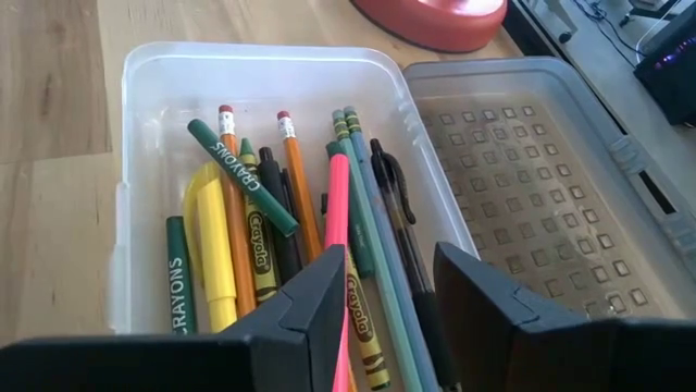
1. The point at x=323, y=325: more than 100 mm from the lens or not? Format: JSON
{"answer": false}
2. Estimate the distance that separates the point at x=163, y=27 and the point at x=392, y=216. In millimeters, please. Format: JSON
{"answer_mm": 181}
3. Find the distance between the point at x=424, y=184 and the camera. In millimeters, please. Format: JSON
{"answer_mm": 181}
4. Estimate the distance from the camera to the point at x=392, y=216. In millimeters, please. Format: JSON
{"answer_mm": 186}
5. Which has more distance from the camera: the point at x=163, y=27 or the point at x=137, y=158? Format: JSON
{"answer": "point at x=163, y=27"}
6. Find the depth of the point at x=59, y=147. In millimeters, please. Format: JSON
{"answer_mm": 164}
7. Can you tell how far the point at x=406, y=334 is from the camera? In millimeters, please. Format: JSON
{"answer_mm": 159}
